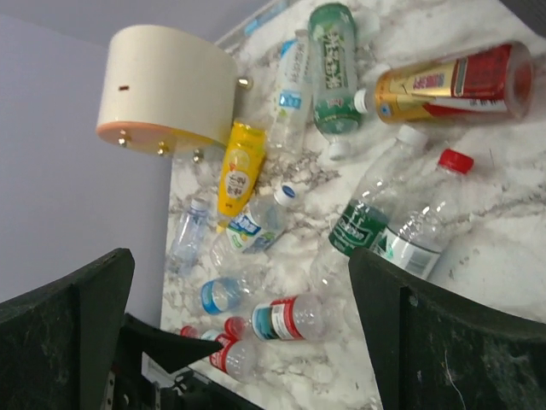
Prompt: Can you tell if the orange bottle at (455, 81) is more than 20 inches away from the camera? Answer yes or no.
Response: no

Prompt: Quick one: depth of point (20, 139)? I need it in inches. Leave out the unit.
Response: 30.5

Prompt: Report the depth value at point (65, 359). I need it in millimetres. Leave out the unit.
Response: 93

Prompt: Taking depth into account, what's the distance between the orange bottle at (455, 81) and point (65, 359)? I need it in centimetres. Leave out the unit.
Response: 39.2

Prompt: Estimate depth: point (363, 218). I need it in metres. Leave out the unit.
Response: 0.437

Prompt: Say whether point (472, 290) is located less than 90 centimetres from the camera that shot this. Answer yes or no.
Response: yes

